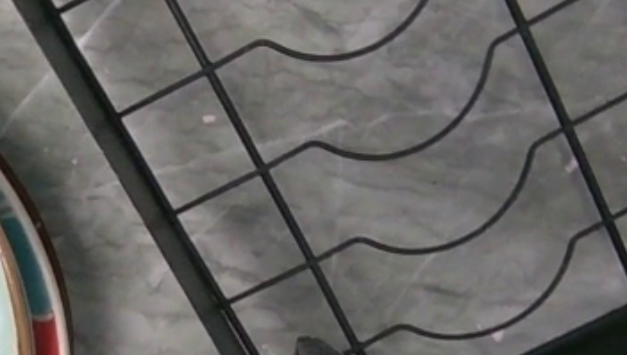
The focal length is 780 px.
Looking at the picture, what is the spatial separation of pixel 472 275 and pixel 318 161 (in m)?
0.072

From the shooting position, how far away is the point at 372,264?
287 mm

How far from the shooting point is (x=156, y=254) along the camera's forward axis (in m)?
0.271

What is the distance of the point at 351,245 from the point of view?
283 mm

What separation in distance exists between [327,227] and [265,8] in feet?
0.258

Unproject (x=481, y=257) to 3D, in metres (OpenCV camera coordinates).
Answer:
(0.059, 0.030, 0.295)

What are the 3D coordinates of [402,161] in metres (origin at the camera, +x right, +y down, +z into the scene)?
(0.029, -0.005, 0.282)

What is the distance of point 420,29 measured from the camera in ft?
0.903

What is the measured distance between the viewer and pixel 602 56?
0.950ft

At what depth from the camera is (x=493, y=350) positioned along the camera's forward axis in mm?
303

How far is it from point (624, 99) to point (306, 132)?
0.107 m

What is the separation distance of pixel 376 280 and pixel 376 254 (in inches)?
0.40

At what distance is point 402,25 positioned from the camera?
273mm

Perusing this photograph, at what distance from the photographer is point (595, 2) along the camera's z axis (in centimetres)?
28.5

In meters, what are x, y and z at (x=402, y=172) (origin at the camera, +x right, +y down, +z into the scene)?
(0.030, -0.001, 0.283)

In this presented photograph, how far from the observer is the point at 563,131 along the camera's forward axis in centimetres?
29.0

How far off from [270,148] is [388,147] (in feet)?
0.135
